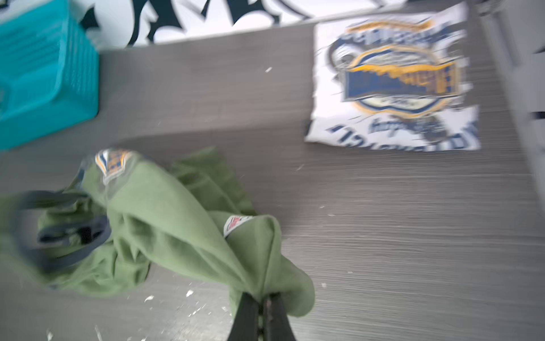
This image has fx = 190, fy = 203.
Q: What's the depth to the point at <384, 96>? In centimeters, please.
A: 32.6 cm
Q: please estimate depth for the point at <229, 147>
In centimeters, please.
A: 36.7 cm
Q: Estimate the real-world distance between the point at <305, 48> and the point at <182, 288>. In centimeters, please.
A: 47.8 cm
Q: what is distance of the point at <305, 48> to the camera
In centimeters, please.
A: 38.8 cm
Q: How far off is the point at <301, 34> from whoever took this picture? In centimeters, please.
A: 40.0 cm
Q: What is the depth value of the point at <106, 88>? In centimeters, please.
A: 48.2 cm
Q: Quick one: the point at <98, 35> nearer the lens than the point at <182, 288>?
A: Nope
